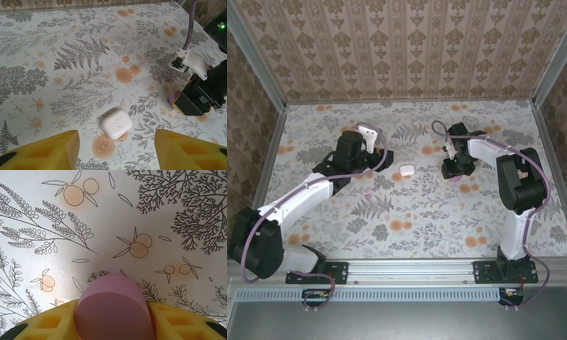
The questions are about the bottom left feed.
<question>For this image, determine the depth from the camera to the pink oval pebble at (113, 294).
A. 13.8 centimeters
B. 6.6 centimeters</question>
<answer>B.</answer>
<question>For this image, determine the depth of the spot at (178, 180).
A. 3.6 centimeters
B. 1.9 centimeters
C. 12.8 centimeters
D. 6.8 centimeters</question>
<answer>D.</answer>
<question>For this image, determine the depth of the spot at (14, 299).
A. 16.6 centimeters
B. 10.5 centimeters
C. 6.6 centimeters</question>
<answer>B.</answer>
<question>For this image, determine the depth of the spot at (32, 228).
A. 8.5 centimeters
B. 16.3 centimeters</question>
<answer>A.</answer>
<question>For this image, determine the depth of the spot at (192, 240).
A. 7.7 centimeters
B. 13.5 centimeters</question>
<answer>A.</answer>
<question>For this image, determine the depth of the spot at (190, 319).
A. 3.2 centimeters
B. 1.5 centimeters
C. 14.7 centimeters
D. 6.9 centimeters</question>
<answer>D.</answer>
